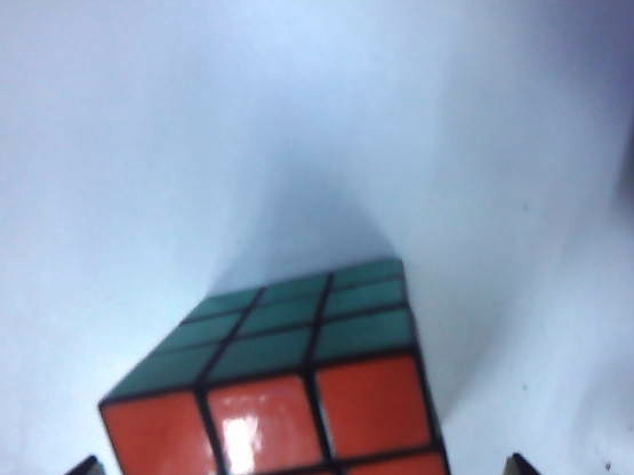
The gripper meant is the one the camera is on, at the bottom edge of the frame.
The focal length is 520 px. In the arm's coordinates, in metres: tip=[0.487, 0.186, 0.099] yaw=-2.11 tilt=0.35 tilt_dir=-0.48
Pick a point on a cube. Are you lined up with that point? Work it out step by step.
Cube: pixel (277, 417)
Going straight down, the gripper lands at: (305, 463)
Error right in the picture ≈ -0.004 m
Error up in the picture ≈ 0.011 m
Picture right, in the arm's axes = (cos(yaw), sin(yaw)) = (cos(-2.11), sin(-2.11)) = (-0.513, -0.858)
Picture up, in the arm's axes = (-sin(yaw), cos(yaw)) = (0.858, -0.513)
Move = error right × picture right + error up × picture up = -0.004 × (-0.513, -0.858) + 0.011 × (0.858, -0.513) = (0.011, -0.002) m
Goal = tip + move = (0.487, 0.186) + (0.011, -0.002) = (0.498, 0.184) m
Length of the move = √(0.011² + (-0.002)²) = 0.011 m
Lined up (within 0.02 m)? 0.011 < 0.02, so yes
